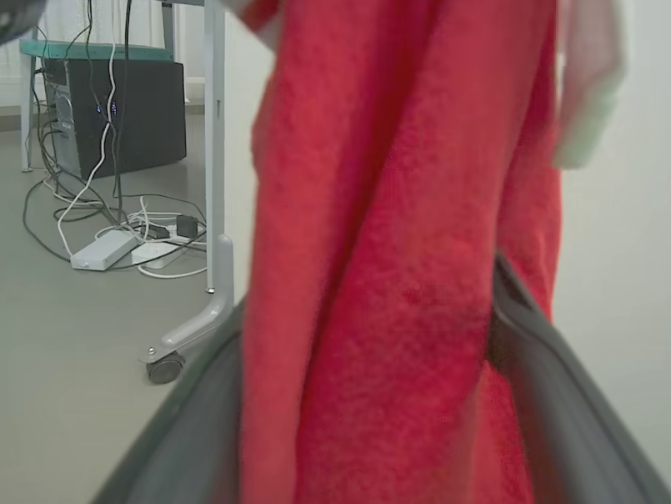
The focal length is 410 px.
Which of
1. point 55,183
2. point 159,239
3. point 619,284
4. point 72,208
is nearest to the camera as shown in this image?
point 619,284

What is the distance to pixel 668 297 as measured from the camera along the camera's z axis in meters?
0.439

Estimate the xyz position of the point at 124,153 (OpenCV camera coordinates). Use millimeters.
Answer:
(-909, -427, 1862)

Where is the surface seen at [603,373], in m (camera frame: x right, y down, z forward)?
(0.363, 0.167, 0.514)

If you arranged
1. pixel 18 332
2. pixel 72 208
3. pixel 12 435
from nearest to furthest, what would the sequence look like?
pixel 12 435 < pixel 18 332 < pixel 72 208

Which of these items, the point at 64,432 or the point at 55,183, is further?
the point at 55,183

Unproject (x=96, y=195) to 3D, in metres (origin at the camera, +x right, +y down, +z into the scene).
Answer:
(-0.880, -0.211, 1.608)

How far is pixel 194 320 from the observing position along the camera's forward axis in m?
0.879

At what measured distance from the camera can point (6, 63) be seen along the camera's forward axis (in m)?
2.307

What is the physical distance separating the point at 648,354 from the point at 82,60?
1.894 metres

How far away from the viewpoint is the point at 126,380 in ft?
2.733

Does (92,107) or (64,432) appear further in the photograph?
(92,107)

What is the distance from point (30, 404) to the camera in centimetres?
77.2

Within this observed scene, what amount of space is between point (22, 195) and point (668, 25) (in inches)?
74.50

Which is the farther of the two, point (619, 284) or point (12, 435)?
point (12, 435)

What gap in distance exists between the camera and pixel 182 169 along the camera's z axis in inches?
80.16

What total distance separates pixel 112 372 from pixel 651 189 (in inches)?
37.38

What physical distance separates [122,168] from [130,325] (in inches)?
44.83

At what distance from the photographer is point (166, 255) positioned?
1.251 meters

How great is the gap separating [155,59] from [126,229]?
932mm

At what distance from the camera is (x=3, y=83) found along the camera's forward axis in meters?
2.330

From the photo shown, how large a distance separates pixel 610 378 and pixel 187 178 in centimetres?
183.6

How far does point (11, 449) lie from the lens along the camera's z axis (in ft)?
2.268
